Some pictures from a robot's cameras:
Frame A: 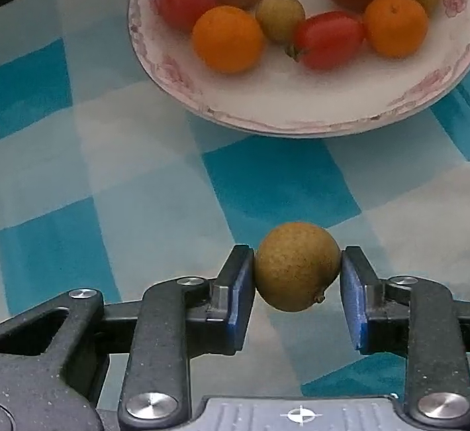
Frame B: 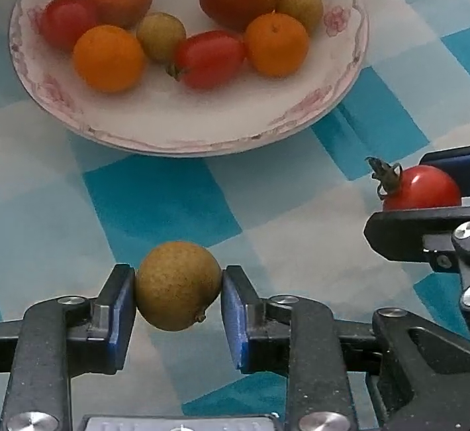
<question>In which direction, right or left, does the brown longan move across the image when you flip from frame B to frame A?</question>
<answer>Right</answer>
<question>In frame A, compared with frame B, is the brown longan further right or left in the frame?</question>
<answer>Right</answer>
